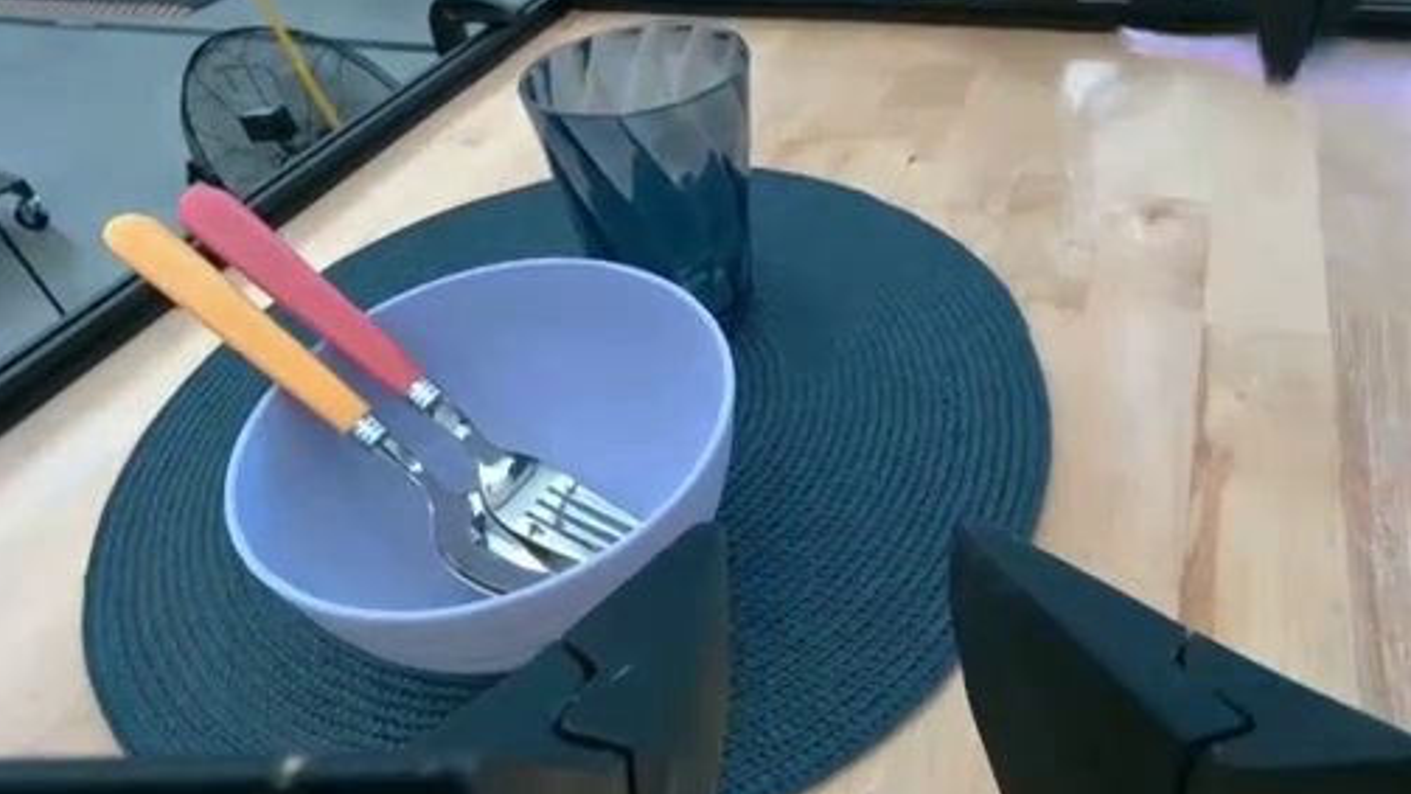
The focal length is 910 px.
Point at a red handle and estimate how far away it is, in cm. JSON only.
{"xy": [220, 220], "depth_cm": 28.5}
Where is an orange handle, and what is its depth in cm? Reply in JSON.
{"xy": [164, 259], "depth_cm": 26.7}
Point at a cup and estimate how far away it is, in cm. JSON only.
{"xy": [643, 228], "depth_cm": 34.7}
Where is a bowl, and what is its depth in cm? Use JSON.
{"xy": [576, 352], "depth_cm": 31.6}
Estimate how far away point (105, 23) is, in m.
3.593
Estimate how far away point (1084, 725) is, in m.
0.072
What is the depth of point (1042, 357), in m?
0.360
